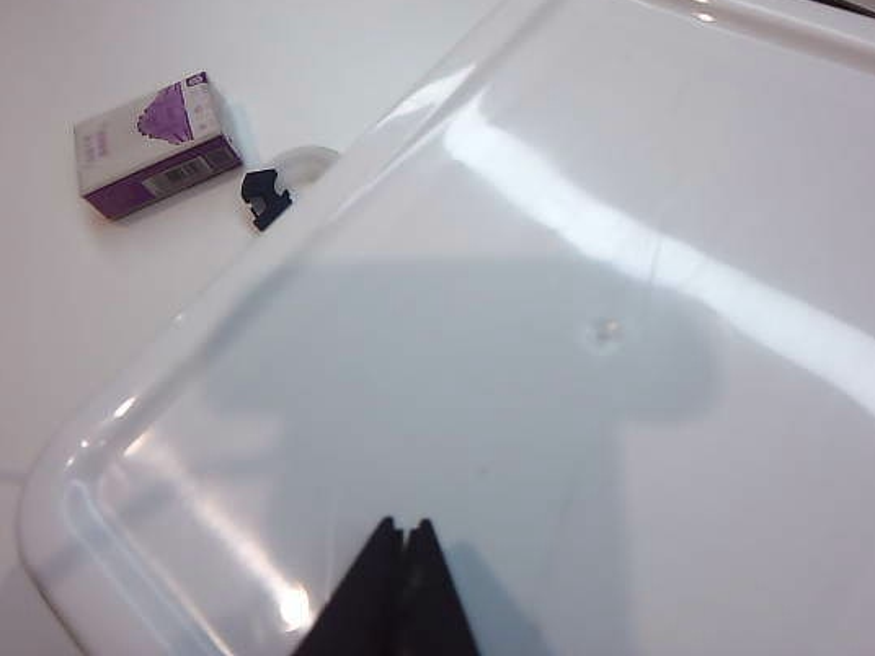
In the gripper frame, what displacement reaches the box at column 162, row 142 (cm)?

Left: 15.0 cm, then down: 5.8 cm, then forward: 27.3 cm

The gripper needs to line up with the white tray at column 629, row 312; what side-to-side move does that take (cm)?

Right: 6.4 cm

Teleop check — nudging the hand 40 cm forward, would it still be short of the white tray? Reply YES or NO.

NO

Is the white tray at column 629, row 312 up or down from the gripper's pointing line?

Down

